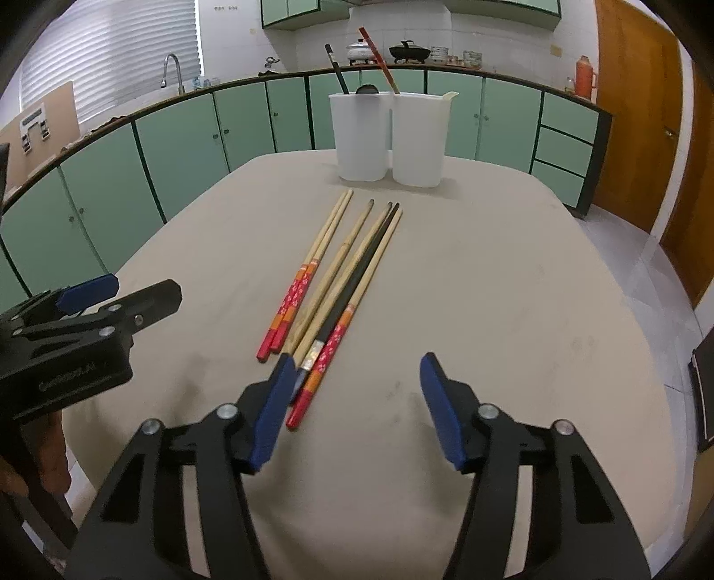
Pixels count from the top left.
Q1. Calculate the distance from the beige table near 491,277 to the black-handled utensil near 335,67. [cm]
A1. 35.7

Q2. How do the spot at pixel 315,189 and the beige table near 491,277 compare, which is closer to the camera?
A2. beige table near 491,277

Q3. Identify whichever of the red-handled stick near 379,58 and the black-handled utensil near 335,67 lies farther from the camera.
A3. black-handled utensil

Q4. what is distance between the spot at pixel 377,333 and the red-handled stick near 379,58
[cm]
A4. 28.9

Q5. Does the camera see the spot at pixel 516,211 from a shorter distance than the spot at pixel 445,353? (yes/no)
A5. no

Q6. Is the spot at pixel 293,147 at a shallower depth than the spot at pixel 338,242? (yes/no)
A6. no

